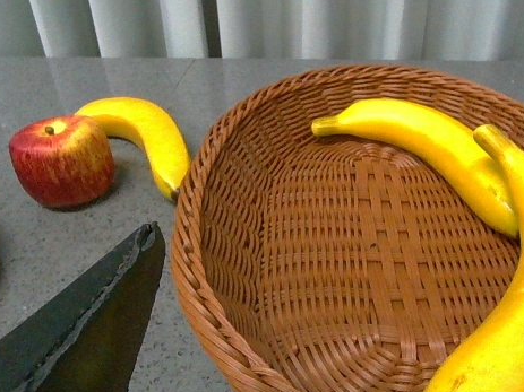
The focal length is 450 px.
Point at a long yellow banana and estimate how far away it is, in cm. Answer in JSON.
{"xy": [513, 356], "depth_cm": 18.2}
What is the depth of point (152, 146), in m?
0.366
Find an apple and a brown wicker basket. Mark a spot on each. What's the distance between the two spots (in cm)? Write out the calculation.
Apple: at (62, 162), depth ≈ 32.0 cm
Brown wicker basket: at (334, 269), depth ≈ 27.9 cm
Difference across the image ≈ 20.0 cm
Depth difference = 32.0 - 27.9 = 4.1 cm
Straight-line distance = sqrt(difference across the image^2 + depth difference^2) = sqrt(20.0^2 + 4.1^2) = 20.4 cm
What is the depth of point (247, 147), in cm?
34.6
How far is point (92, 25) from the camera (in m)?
0.654
